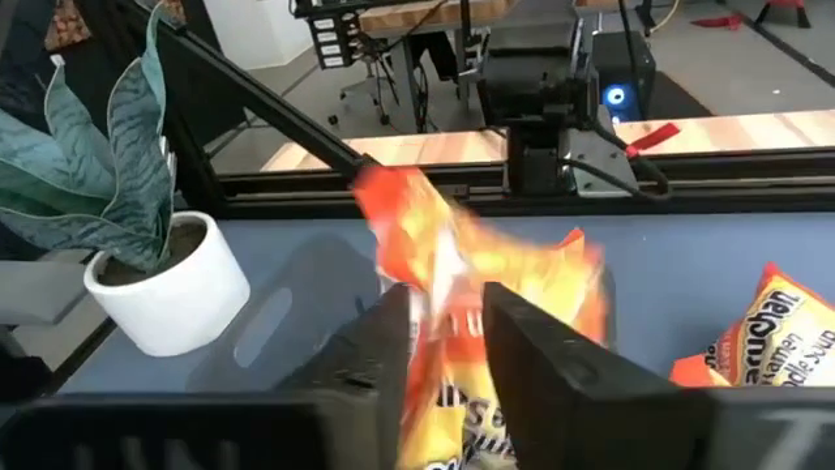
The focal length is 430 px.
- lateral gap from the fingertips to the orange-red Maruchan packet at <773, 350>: 17 cm to the right.
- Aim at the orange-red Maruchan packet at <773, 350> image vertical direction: Down.
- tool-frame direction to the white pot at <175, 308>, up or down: Down.
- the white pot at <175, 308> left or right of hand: Left.
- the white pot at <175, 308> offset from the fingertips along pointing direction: 17 cm.
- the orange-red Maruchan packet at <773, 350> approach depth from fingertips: 8 cm.
